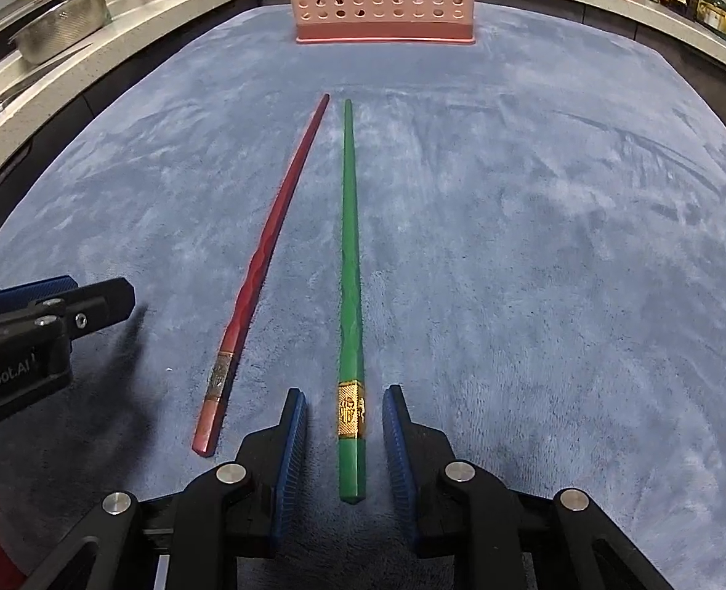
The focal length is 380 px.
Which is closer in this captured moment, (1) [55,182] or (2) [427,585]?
(2) [427,585]

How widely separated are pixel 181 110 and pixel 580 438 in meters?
0.35

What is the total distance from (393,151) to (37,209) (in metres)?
0.29

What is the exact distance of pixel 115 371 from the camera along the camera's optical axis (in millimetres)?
141

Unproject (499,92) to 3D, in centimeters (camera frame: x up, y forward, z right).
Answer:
(15.1, 24.3, 10.3)

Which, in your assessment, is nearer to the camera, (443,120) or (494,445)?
(494,445)

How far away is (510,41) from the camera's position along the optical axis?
1.032 feet

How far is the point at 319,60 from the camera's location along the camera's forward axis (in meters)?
0.30

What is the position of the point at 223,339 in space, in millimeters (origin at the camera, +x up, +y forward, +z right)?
(-17, 142, -55)

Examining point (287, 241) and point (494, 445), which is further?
point (287, 241)

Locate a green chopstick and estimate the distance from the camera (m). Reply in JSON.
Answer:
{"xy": [348, 237], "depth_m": 0.168}

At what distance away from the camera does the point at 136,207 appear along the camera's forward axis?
203 millimetres

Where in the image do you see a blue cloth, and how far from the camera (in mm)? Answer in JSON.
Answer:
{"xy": [557, 262], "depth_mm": 153}

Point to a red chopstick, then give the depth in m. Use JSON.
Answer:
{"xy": [263, 255], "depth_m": 0.163}

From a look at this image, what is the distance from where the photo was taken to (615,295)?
14.0 cm

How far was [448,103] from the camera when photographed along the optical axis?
233 millimetres

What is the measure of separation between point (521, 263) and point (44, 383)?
0.17m

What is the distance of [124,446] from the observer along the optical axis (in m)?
0.12

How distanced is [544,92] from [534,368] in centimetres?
23.2

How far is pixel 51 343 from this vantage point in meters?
0.07
